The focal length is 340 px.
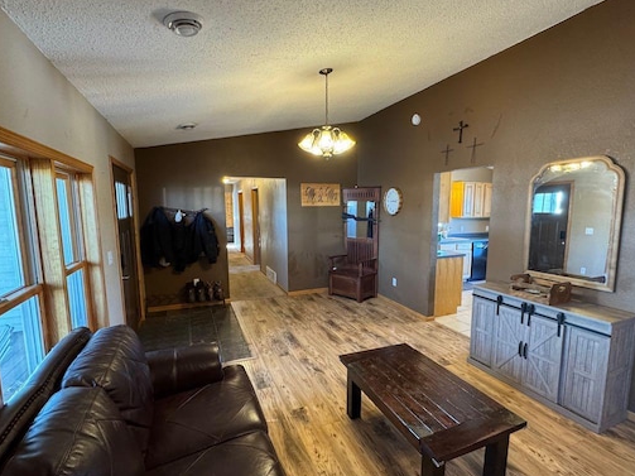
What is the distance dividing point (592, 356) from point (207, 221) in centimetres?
477

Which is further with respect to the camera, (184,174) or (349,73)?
(184,174)

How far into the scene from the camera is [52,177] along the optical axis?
199 cm

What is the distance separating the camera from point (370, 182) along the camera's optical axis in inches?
223

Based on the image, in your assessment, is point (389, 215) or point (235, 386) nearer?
point (235, 386)

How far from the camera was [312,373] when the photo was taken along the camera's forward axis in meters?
3.14

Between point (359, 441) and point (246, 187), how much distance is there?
7534mm

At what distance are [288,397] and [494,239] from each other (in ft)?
8.41

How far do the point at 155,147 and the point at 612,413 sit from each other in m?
5.79

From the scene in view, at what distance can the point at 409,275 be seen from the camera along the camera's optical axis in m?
4.80

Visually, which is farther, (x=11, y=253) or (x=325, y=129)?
(x=325, y=129)

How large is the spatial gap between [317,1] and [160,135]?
315 centimetres

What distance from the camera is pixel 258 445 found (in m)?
1.56

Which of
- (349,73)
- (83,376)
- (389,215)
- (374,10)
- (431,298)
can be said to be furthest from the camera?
(389,215)

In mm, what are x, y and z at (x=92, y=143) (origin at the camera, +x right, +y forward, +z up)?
(-1754, 2787, 737)

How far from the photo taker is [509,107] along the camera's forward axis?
10.5ft

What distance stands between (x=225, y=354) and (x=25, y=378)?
192cm

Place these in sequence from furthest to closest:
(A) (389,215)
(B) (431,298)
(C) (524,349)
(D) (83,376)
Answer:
(A) (389,215)
(B) (431,298)
(C) (524,349)
(D) (83,376)

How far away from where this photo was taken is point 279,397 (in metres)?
2.76

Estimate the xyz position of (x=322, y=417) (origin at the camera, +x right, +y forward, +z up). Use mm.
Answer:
(43, 2479, -1348)

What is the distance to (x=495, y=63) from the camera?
3.32m

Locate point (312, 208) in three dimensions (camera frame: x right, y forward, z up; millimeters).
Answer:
(-71, 5870, 492)

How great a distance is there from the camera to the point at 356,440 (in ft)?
7.29
